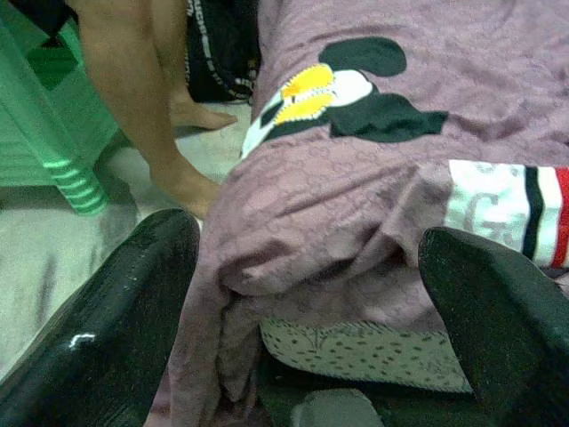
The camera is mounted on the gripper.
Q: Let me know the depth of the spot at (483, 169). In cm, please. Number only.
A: 18.3
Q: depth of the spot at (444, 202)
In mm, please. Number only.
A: 183
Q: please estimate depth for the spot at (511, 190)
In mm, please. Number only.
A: 182
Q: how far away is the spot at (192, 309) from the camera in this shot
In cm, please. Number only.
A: 25.0
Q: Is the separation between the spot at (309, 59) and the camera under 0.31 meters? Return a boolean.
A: False
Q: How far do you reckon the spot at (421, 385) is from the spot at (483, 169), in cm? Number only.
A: 27.6
